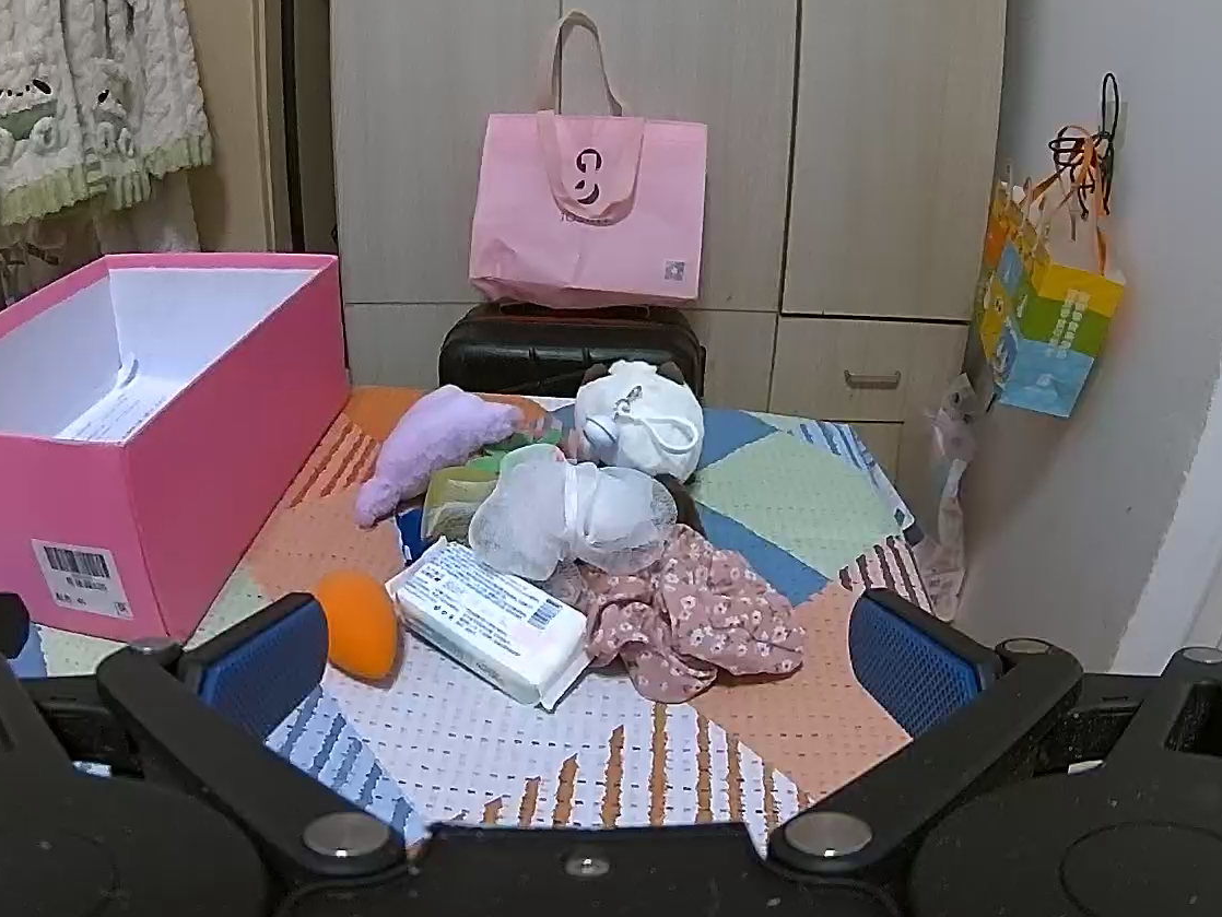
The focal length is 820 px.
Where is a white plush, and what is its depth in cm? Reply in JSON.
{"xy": [638, 419], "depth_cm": 43.9}
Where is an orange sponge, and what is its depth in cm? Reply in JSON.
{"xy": [360, 626], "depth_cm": 32.4}
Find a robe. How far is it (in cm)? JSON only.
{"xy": [43, 74], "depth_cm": 85.4}
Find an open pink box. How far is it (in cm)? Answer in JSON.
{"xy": [86, 468], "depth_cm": 28.6}
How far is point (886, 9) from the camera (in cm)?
105.1
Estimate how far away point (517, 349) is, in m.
1.070
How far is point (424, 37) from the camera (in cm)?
108.8
